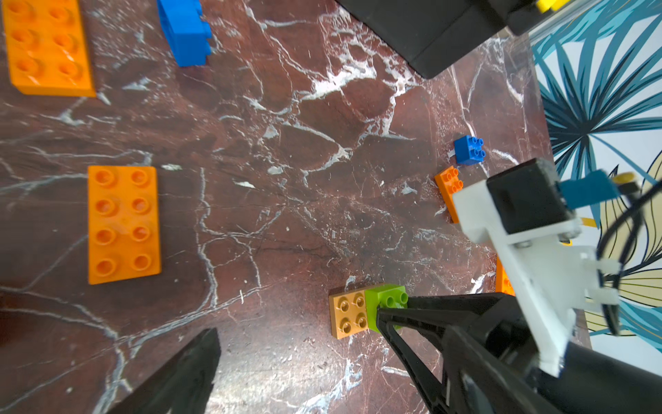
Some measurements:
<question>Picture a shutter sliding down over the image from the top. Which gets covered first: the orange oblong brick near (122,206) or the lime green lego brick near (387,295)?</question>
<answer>the orange oblong brick</answer>
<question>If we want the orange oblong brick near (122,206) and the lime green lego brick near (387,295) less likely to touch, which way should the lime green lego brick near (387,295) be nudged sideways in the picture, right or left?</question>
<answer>right</answer>
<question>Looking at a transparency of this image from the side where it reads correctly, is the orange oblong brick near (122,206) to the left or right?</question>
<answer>left</answer>
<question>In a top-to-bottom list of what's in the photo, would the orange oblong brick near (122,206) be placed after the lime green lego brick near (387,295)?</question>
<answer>no</answer>
